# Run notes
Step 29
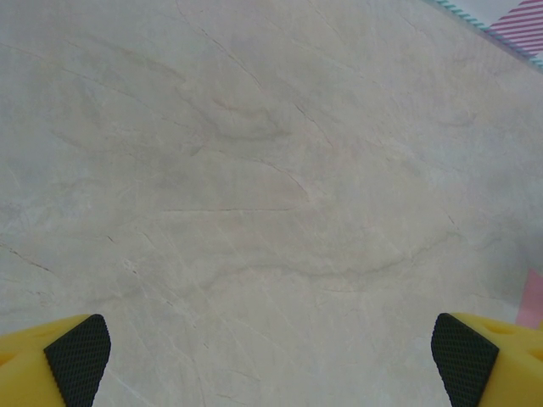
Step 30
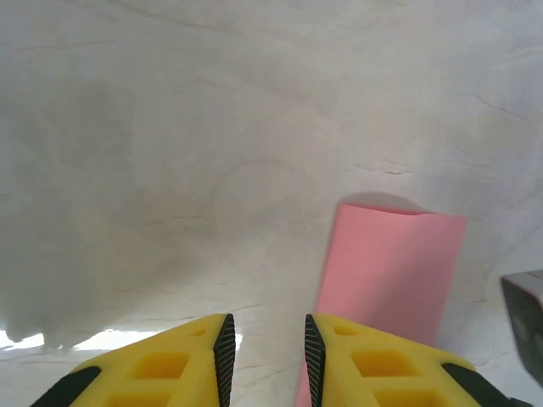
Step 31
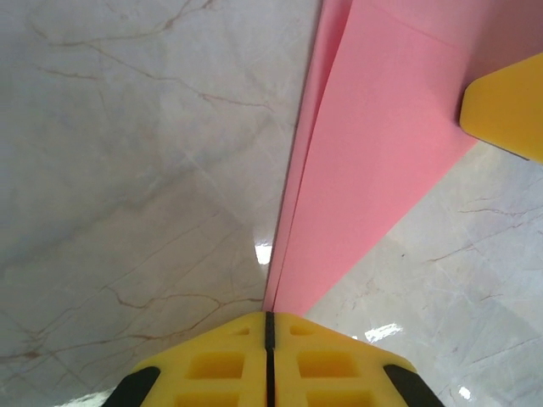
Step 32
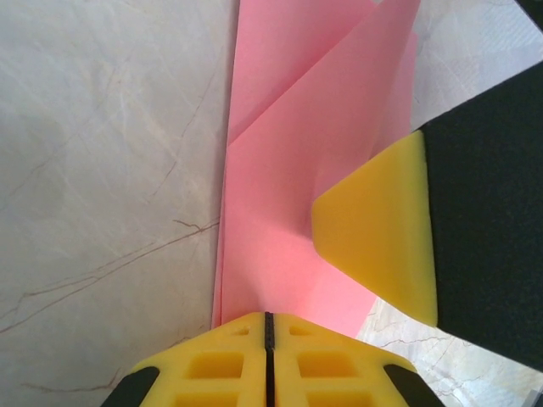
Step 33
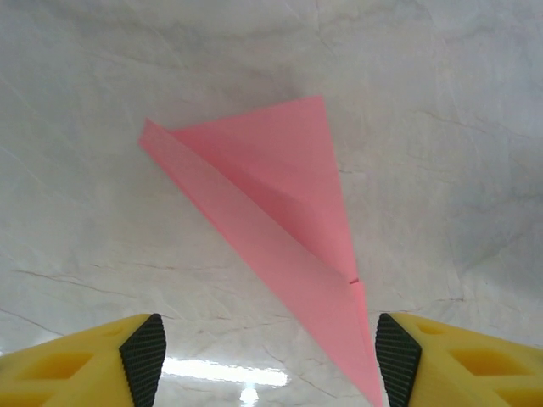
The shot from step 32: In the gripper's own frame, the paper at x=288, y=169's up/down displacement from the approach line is 4 centimetres up.
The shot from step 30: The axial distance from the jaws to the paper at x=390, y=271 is 6 centimetres.
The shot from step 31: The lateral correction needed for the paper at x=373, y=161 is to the right.
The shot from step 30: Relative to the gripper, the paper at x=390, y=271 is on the right.
